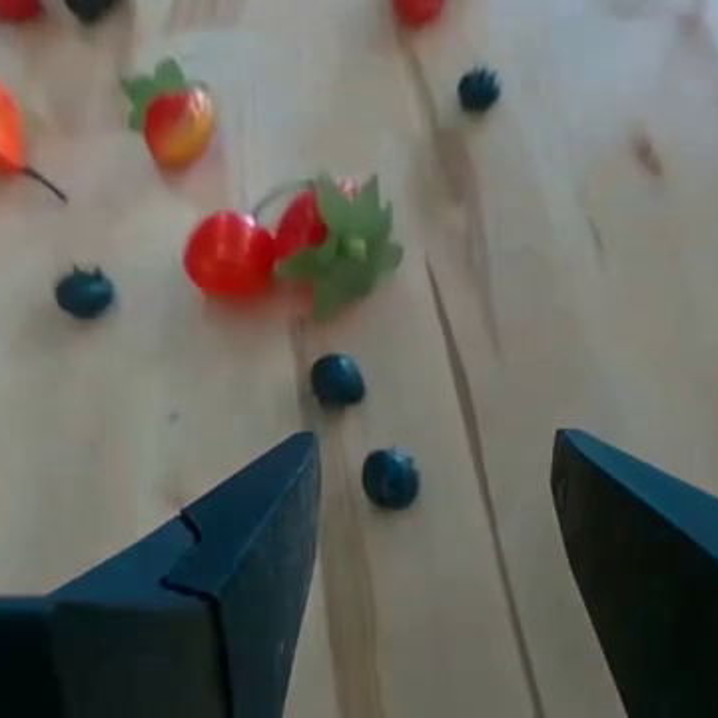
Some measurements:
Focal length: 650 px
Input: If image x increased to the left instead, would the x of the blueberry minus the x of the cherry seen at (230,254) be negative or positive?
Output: negative
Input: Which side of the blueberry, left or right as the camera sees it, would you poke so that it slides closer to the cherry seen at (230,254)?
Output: right
